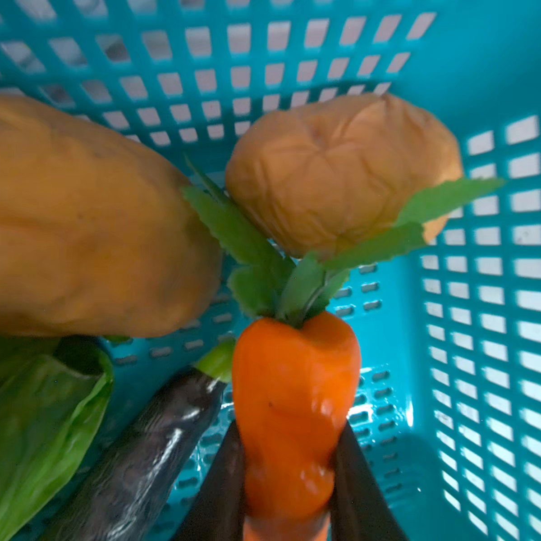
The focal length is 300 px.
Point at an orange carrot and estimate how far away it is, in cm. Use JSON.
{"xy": [294, 398], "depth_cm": 7.0}
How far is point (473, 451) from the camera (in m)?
0.158
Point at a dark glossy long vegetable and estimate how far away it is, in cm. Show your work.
Pixel: (149, 450)
Edges: (125, 428), (180, 471)
Size in the image = √((180 − 125)² + (471 − 428)²) = 70 px
Real size ≈ 3.1 cm
Distance from the camera = focal length × real size ÷ size in the image = 300 × 3.1 ÷ 70 = 13.3 cm
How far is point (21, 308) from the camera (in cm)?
8.0
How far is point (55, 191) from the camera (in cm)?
7.4
